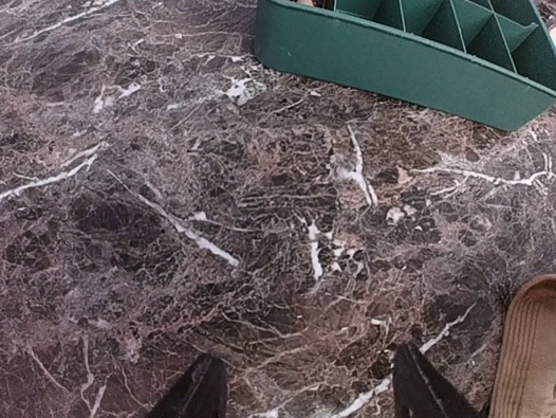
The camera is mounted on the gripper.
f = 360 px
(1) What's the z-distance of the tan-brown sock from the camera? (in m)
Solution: 0.221 m, roughly.
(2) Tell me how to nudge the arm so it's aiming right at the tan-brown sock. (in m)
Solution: Correction is 0.182 m to the right and 0.175 m down.
